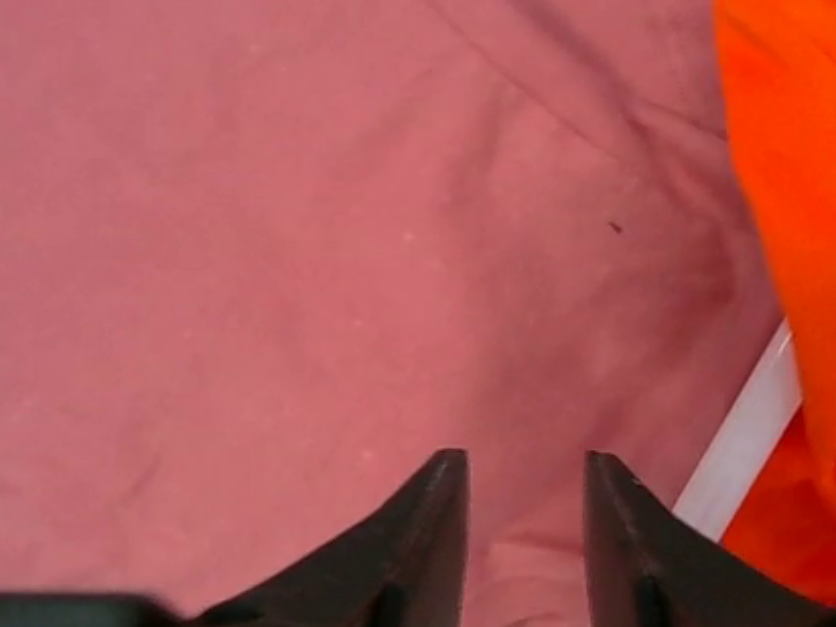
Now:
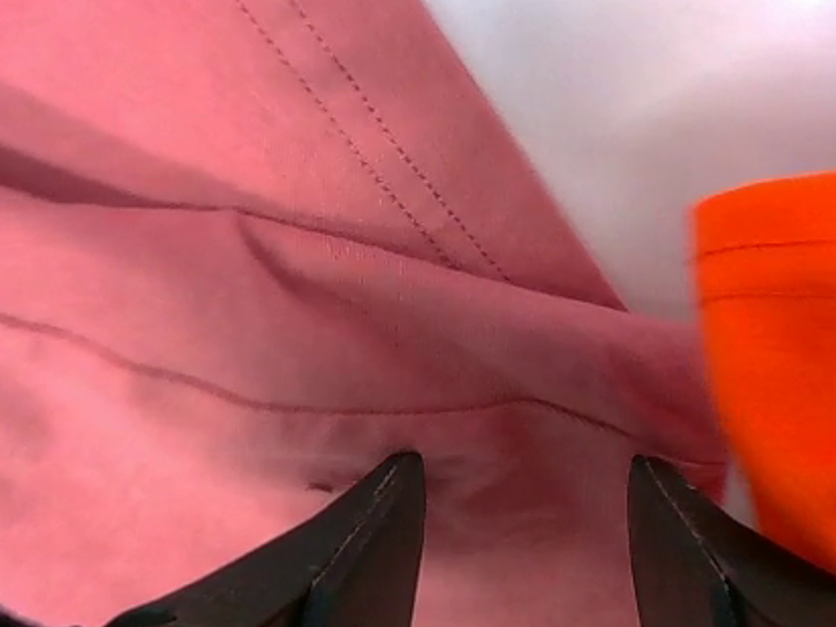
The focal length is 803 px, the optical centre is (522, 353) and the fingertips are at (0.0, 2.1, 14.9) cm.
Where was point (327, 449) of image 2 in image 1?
[618, 193]
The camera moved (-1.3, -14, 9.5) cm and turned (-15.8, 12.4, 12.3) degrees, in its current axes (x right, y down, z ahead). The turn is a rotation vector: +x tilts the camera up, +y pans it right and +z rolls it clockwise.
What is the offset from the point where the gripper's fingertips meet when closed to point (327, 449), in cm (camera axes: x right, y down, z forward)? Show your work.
Match in image 1: (618, 193)
Lens distortion: small
Corrected for the turn = (618, 193) rotated by (15.8, -12.4, -12.3) degrees = (379, -57)
Disparity in y = -57 - 449 = -506 px
Pixels from centre = -57 - 353 = -410 px
Depth = (focal length * move down - pixels from centre * move ahead) / disparity = (803 * (-14) - (-410) * 9.5) / (-506) = (-11242 - (-3895)) / (-506) = -7347 / (-506) = 14.5 cm
Right of the camera = (x - centre x) * depth / focal length = (327 - 522) * 14.5 / 803 = -3.5 cm
Down from the camera = (y - centre y) * depth / focal length = (449 - 353) * 14.5 / 803 = 1.7 cm
From the fingertips = (right, down, depth) - fingertips = (-3.5, 1.7, 14.5) - (0.0, 2.1, 14.9) = (-3.5, -0.4, -0.4) cm
Between the fingers? maybe
